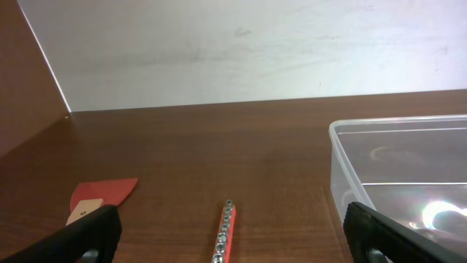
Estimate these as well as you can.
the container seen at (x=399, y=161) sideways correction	Right by 22.2 centimeters.
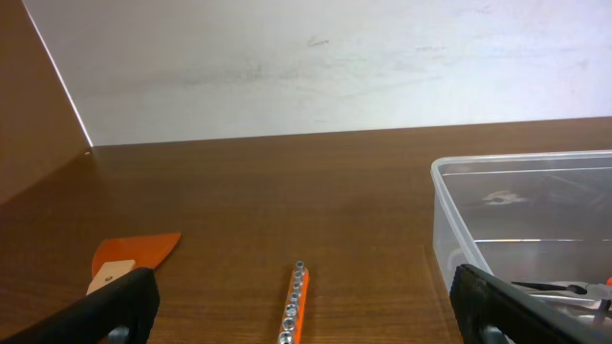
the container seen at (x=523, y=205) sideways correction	Right by 21.9 centimeters.
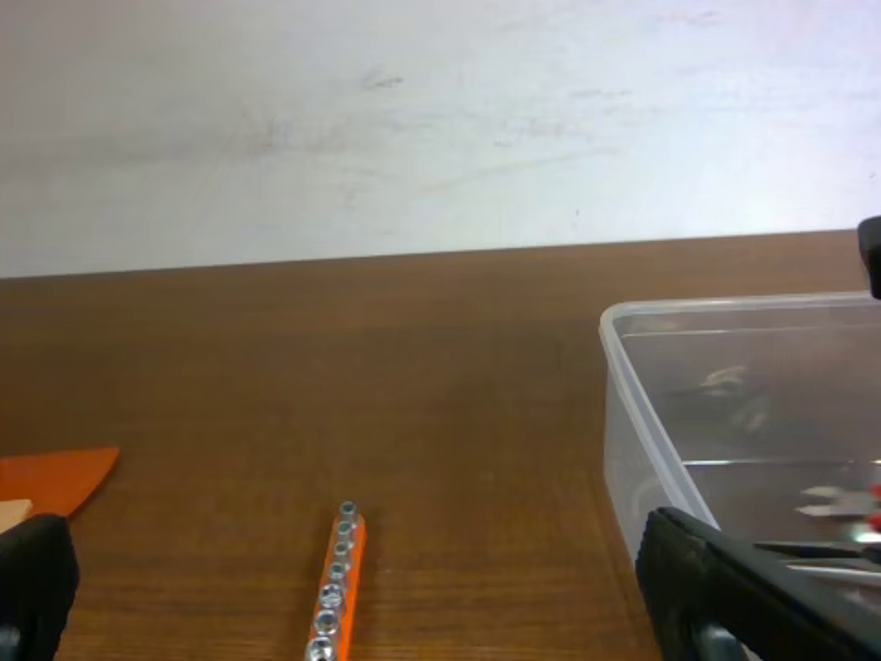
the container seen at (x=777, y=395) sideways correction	Right by 21.2 centimeters.
